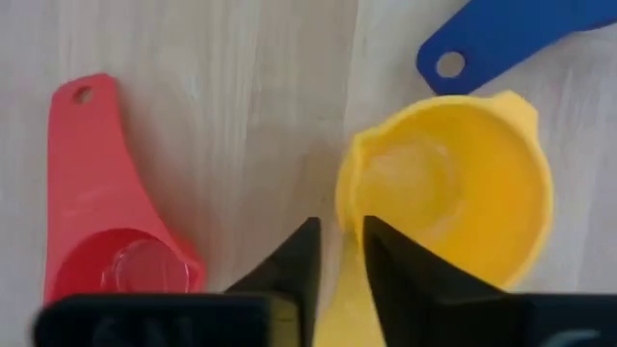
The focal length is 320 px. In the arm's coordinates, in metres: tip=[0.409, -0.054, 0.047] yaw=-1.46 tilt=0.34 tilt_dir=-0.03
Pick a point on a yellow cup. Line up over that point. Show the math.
Yellow cup: pixel (453, 193)
Going straight down, the gripper lands at: (338, 226)
Offset right in the picture ≈ 0.057 m
Offset up in the picture ≈ 0.011 m
Picture right, in the arm's axes = (cos(yaw), sin(yaw)) = (cos(-1.46), sin(-1.46)) = (0.111, -0.994)
Picture up, in the arm's axes = (-sin(yaw), cos(yaw)) = (0.994, 0.111)
Move = offset right × picture right + offset up × picture up = 0.057 × (0.111, -0.994) + 0.011 × (0.994, 0.111) = (0.017, -0.055) m
New position = tip + move = (0.409, -0.054) + (0.017, -0.055) = (0.426, -0.109) m
Length of the move = √(0.017² + (-0.055)²) = 0.058 m
Lined up before moving (within 0.02 m)? 0.058 ≥ 0.02, so no
